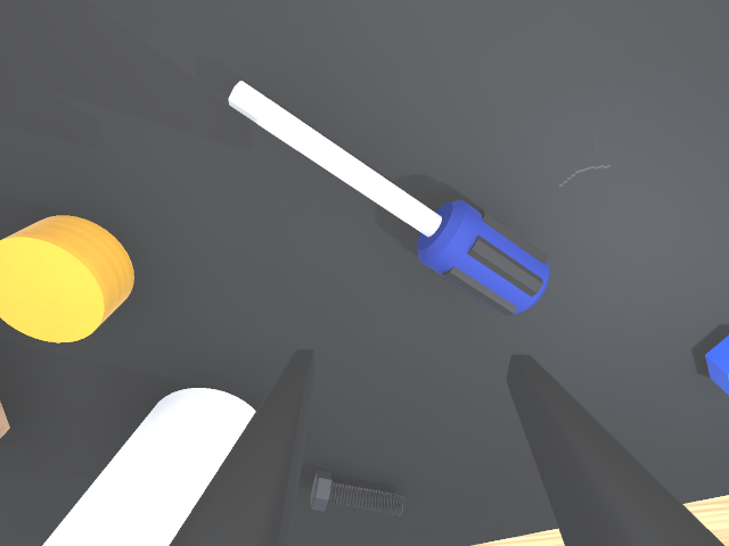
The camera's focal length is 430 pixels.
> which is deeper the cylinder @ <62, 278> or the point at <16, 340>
Probably the point at <16, 340>.
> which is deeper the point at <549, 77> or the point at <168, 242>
Probably the point at <168, 242>.
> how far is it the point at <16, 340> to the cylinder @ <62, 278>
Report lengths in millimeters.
I'd say 67 millimetres.
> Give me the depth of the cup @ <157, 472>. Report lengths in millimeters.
Roughly 151 millimetres.
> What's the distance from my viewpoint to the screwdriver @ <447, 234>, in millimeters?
Roughly 138 millimetres from the viewpoint.
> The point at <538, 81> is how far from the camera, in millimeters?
Around 140 millimetres.
